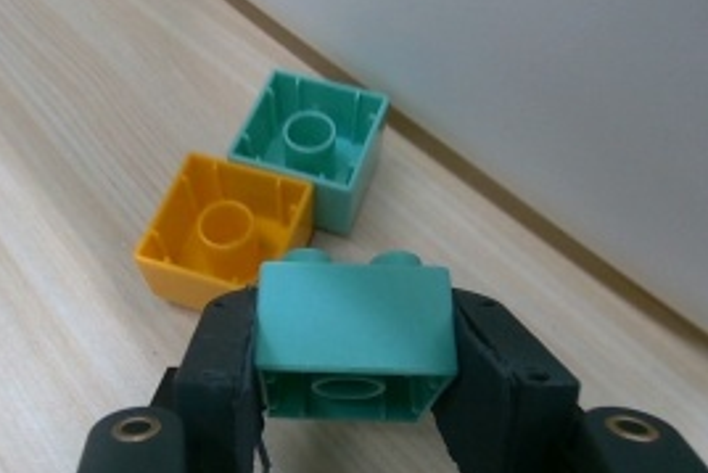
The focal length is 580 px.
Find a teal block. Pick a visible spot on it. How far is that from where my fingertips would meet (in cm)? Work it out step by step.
Where the fingertips would meet: at (343, 328), depth ≈ 11.2 cm
Teal block: at (355, 321), depth ≈ 9.0 cm
Forward = object depth − fingertip depth = 9.0 − 11.2 = -2.2 cm
Right of the fingertips ≈ 0.0 cm
Down from the fingertips ≈ -0.2 cm
Straight-line distance = √(forward² + right² + down²) = √((-2.2)² + 0.0² + (-0.2)²) = 2.2 cm
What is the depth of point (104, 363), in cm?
13.8
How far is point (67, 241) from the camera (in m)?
0.15
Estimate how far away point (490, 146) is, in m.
0.14
